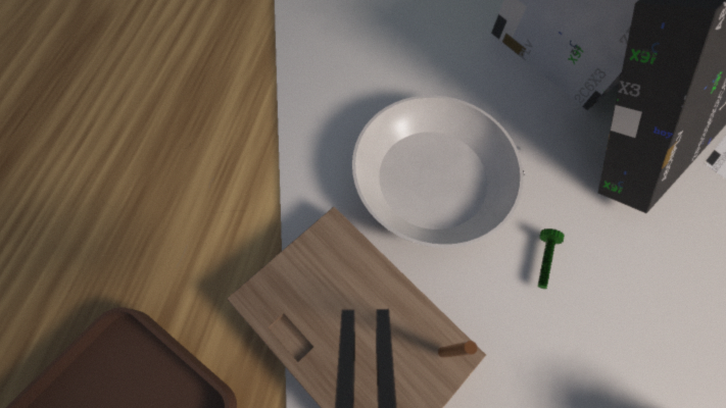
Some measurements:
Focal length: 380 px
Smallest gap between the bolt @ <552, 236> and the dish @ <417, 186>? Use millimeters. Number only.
25
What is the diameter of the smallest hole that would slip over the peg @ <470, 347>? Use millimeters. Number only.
5
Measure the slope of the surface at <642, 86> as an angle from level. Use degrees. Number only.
90
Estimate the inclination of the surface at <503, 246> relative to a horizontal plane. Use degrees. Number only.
0
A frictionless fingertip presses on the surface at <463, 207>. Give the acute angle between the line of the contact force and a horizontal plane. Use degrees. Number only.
90
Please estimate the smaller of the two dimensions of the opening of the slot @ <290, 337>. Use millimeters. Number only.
11
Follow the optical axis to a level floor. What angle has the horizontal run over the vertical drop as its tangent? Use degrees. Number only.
23
